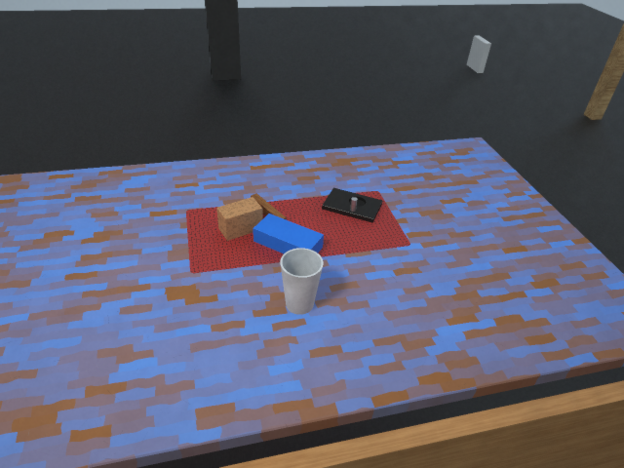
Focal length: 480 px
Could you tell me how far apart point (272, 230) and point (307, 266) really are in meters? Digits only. 0.153
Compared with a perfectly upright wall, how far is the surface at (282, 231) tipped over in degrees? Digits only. 90
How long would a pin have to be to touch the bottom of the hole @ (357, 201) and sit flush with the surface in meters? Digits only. 0.008
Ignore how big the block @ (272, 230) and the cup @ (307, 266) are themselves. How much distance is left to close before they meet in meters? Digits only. 0.075
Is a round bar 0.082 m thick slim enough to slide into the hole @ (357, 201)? no
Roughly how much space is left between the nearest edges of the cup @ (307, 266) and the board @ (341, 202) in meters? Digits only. 0.252
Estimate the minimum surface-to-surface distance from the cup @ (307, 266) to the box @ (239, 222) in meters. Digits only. 0.185
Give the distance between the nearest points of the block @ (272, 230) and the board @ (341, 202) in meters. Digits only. 0.114
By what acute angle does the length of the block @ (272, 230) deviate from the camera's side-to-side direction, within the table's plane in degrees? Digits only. 29
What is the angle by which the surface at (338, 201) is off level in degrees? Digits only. 0
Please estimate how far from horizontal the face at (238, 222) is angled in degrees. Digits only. 90
